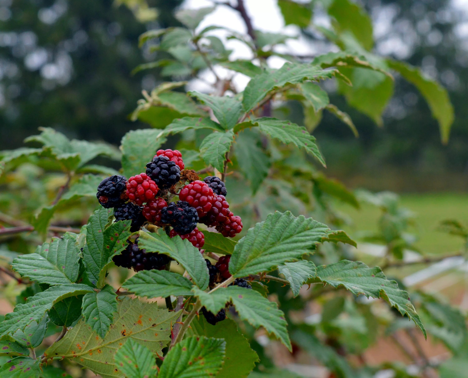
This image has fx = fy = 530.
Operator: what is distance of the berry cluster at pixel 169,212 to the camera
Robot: 279 mm
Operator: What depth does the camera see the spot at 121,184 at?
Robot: 296 mm
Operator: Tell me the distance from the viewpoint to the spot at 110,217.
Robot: 302 mm
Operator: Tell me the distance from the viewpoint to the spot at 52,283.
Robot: 279 mm
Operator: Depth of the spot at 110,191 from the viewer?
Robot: 294 mm
